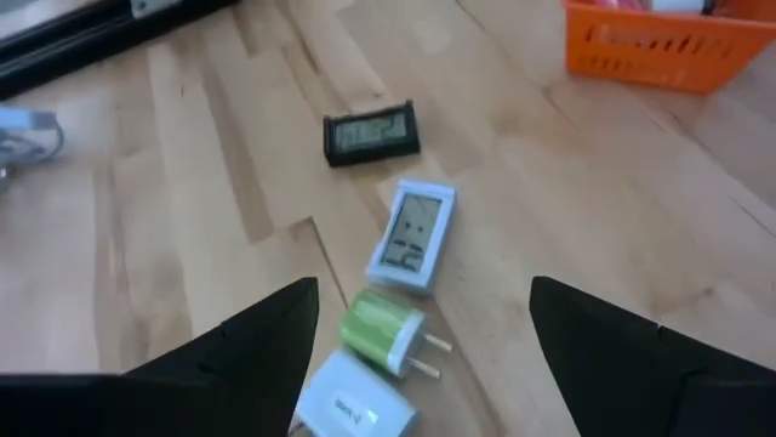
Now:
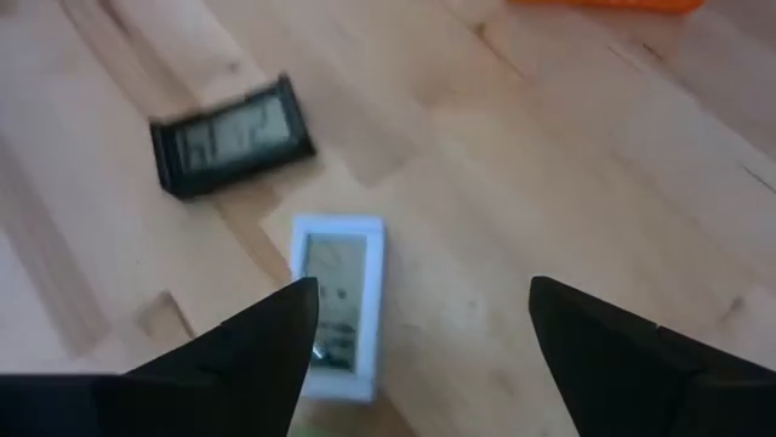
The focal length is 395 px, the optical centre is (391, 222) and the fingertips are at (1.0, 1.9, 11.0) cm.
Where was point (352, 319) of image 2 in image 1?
[423, 245]
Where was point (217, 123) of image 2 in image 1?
[363, 123]
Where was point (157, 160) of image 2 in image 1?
[324, 138]
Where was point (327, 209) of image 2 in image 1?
[420, 185]
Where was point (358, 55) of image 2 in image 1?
[459, 96]
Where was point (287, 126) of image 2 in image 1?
[405, 130]
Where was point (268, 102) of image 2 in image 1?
[396, 115]
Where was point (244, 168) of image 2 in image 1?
[374, 150]
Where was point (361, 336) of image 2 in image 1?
[426, 256]
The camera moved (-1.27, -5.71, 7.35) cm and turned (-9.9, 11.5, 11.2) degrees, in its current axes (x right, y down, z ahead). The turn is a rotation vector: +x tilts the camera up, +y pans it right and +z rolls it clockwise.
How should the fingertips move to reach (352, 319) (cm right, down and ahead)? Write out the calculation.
In image 1: (423, 245)
Lens distortion: small
Corrected for the turn = (423, 245) rotated by (9.9, -11.5, -11.2) degrees = (341, 178)
Shift in y = 178 - 319 = -141 px
Pixels from centre = 178 - 222 = -44 px
Depth = (focal length * move down - pixels from centre * move ahead) / shift = (395 * (-5.71) - (-44) * 7.35) / (-141) = (-2255.45 - (-323.4)) / (-141) = -1932.05 / (-141) = 13.7 cm
Right of the camera = (x - centre x) * depth / focal length = (352 - 391) * 13.7 / 395 = -1.4 cm
Down from the camera = (y - centre y) * depth / focal length = (319 - 222) * 13.7 / 395 = 3.4 cm
Offset = (right, down, depth) - fingertips = (-1.4, 3.4, 13.7) - (1.0, 1.9, 11.0) = (-2.4, 1.5, 2.7) cm
Is that point where the fingertips would close? no
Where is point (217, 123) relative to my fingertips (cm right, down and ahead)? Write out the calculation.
In image 1: (363, 123)
Lens distortion: small
Corrected for the turn = (363, 123) rotated by (9.9, -11.5, -11.2) degrees = (249, 57)
Shift in y = 57 - 123 = -66 px
Pixels from centre = 57 - 222 = -165 px
Depth = (focal length * move down - pixels from centre * move ahead) / shift = (395 * (-5.71) - (-165) * 7.35) / (-66) = (-2255.45 - (-1212.75)) / (-66) = -1042.7 / (-66) = 15.8 cm
Right of the camera = (x - centre x) * depth / focal length = (217 - 391) * 15.8 / 395 = -7.0 cm
Down from the camera = (y - centre y) * depth / focal length = (123 - 222) * 15.8 / 395 = -4.0 cm
Offset = (right, down, depth) - fingertips = (-7.0, -4.0, 15.8) - (1.0, 1.9, 11.0) = (-8.0, -5.9, 4.8) cm
Is that point where the fingertips would close? no
